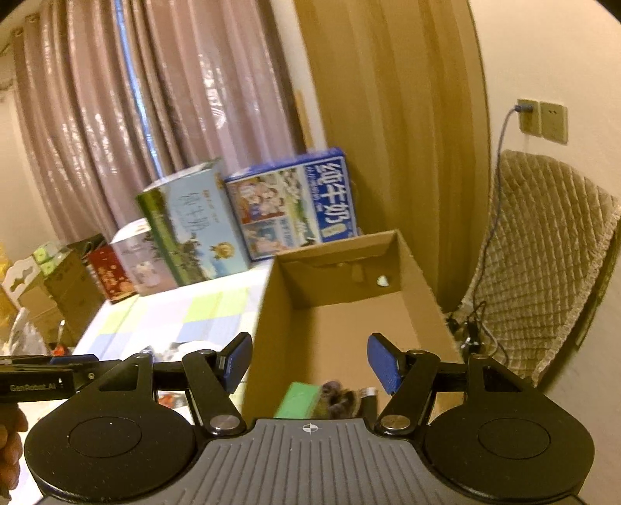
Operator: i need the depth for pixel (519, 120)
Report lengths in centimetres. Tell me briefly.
Robot: 53.1 cm from the camera.
Operator: Range to pixel (122, 103) in centimetres? Tell me briefly.
Robot: It's 116.6 cm away.
Operator: Estimate depth: pixel (132, 364). Report lengths in centimetres. Tell me briefly.
Robot: 7.4 cm or so.
Operator: Need depth of pixel (246, 152) from the camera. Report lengths in centimetres. Tell me briefly.
Robot: Approximately 143.2 cm.
